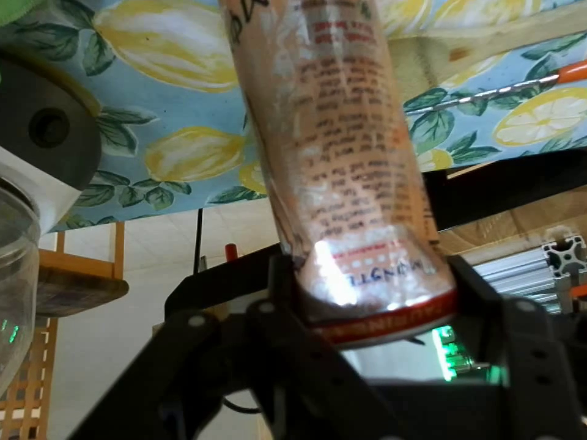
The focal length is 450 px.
[request] Camera distance of point <397, 192>?
A: 7.2 centimeters
B: 14.2 centimeters
[reply] B: 14.2 centimeters
[request] What is the distance between the camera and point <142, 71>?
A: 12.4 centimeters
B: 26.6 centimeters
C: 5.8 centimeters
D: 2.7 centimeters
[reply] B: 26.6 centimeters
[request] Which one is less deep in the scene, point <146, 229> or point <513, 102>?
A: point <513, 102>
B: point <146, 229>
[reply] A: point <513, 102>
